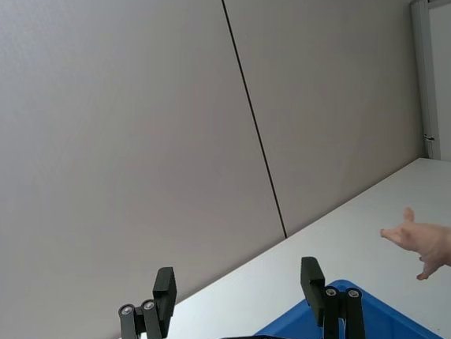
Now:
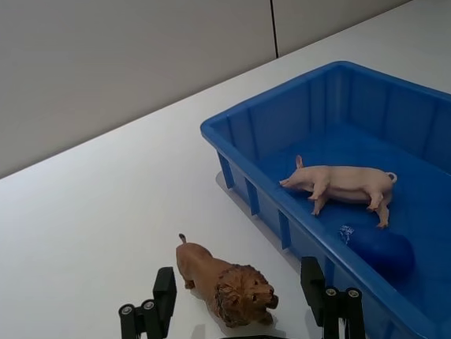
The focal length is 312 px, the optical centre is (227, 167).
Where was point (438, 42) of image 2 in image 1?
[433, 222]
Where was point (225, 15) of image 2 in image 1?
[236, 212]
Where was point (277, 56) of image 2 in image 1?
[286, 235]
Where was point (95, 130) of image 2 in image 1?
[118, 333]
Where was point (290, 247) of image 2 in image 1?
out of view
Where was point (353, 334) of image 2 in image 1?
on the gripper
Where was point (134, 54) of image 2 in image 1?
[156, 259]
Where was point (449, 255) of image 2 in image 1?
out of view
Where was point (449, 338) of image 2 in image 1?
out of view
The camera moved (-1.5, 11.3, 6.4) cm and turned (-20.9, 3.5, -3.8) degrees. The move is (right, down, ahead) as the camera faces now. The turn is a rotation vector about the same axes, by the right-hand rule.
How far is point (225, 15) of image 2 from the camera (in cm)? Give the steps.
Same point in image 1: (236, 212)
Lens distortion: small
Without the rotation = (236, 212) rotated by (20.9, -3.5, 3.8) degrees = (218, 97)
Parallax in y = 97 - 15 = 82 px
Pixels from centre = 97 - 167 = -70 px
Depth = (focal length · move down - pixels from centre · move ahead) / parallax = (312 · 11.3 - (-70) · 6.4) / 82 = (3525.6 - (-448)) / 82 = 3973.6 / 82 = 48.5 cm
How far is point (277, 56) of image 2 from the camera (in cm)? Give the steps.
Same point in image 1: (286, 235)
Lens distortion: small
Without the rotation = (286, 235) rotated by (20.9, -3.5, 3.8) degrees = (265, 123)
Parallax in y = 123 - 56 = 67 px
Pixels from centre = 123 - 167 = -44 px
Depth = (focal length · move down - pixels from centre · move ahead) / parallax = (312 · 11.3 - (-44) · 6.4) / 67 = (3525.6 - (-281.6)) / 67 = 3807.2 / 67 = 56.8 cm
